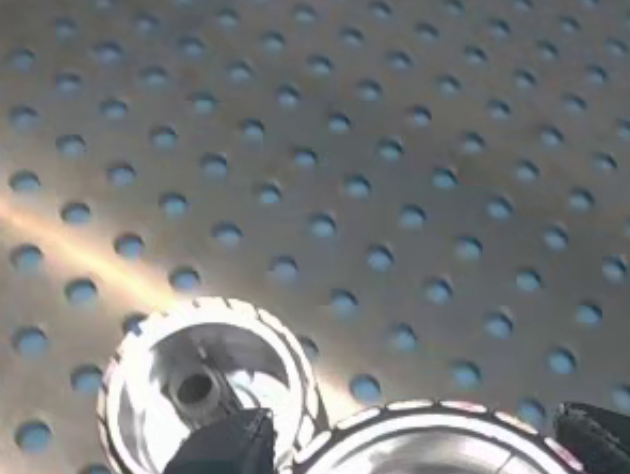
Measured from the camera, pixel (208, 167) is 21.4 centimetres away.
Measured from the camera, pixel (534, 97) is 24.1 centimetres away.
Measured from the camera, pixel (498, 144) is 22.8 centimetres away.
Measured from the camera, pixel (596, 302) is 19.9 centimetres away.
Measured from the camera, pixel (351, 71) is 23.9 centimetres away.
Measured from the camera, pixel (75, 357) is 17.4 centimetres away.
